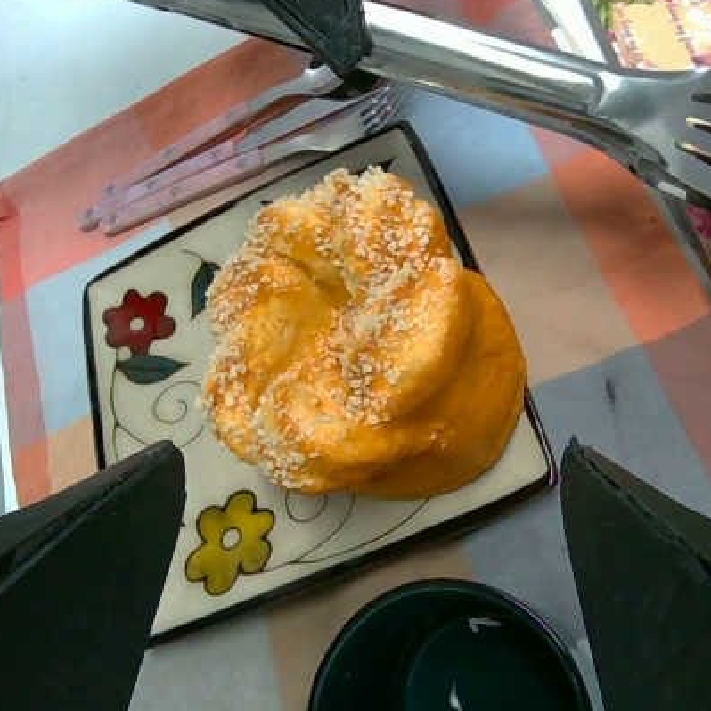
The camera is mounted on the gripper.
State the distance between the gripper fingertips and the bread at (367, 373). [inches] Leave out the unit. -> 3
